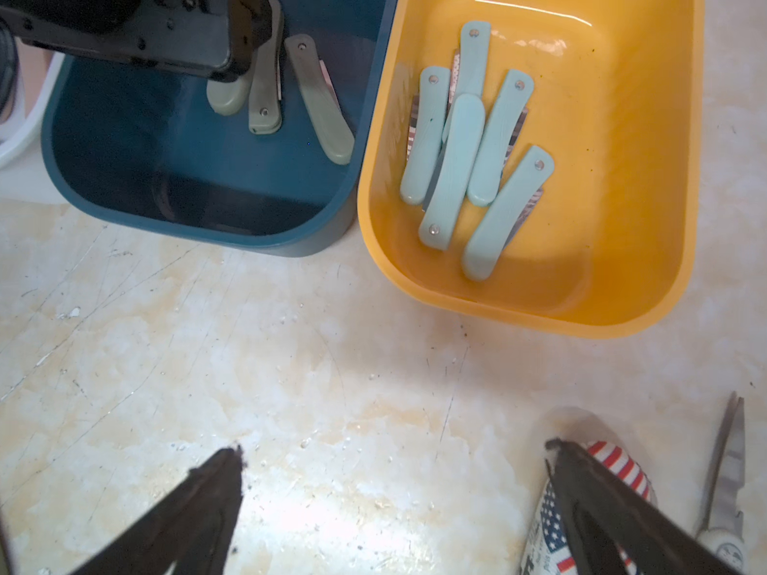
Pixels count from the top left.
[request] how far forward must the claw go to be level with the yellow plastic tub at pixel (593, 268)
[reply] About 0.140 m.
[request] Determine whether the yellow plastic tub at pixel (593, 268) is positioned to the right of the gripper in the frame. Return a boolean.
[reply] True
